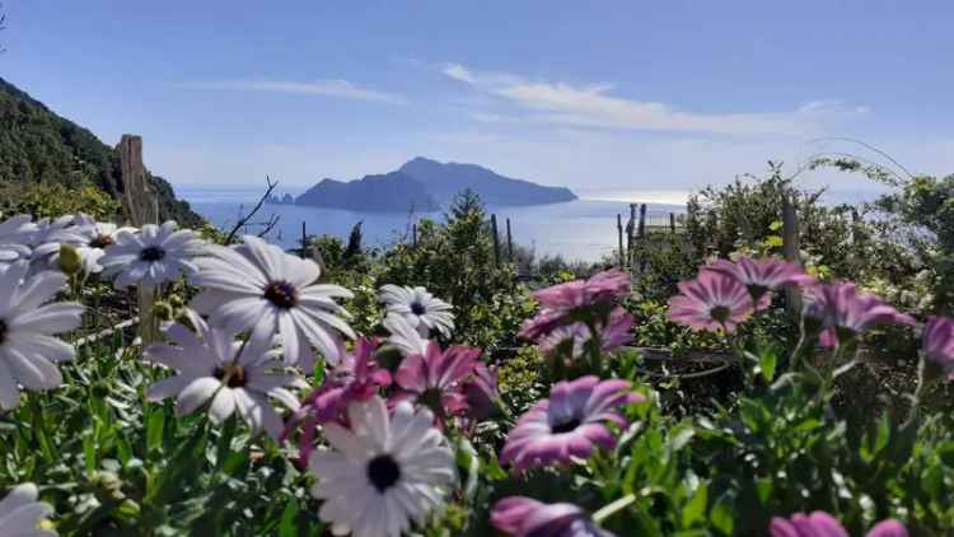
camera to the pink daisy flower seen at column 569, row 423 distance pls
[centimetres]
51.1cm

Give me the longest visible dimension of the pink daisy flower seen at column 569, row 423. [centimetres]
6.2cm

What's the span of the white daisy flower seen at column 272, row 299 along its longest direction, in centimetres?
7.8cm

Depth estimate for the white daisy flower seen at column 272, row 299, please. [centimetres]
53.8cm

